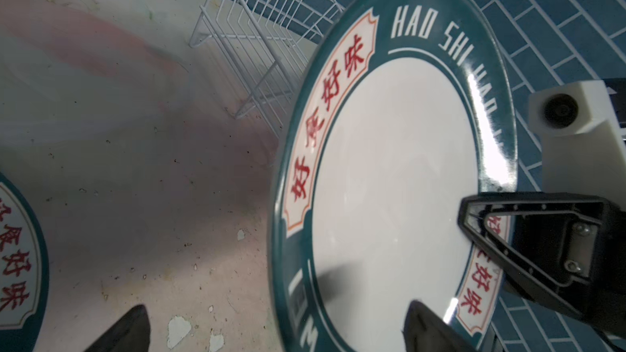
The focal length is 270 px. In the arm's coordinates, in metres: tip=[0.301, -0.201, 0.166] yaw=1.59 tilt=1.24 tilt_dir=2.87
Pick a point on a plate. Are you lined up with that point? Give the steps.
Plate: pixel (399, 139)
Going straight down, the gripper lands at: (273, 315)
Gap right in the picture: about 0.041 m
Gap up in the picture: about 0.069 m
Picture right, in the arm's axes = (cos(yaw), sin(yaw)) = (cos(1.59), sin(1.59)) = (-0.019, 1.000)
Picture up, in the arm's axes = (-sin(yaw), cos(yaw)) = (-1.000, -0.019)
Move = gap right * picture right + gap up * picture up = 0.041 * (-0.019, 1.000) + 0.069 * (-1.000, -0.019) = (-0.070, 0.040) m
Target = tip + move = (0.301, -0.201) + (-0.070, 0.040) = (0.231, -0.161) m
Length of the move = sqrt((-0.070)^2 + 0.040^2) = 0.081 m
Lined up (within 0.02 m)? 0.081 >= 0.02, so no
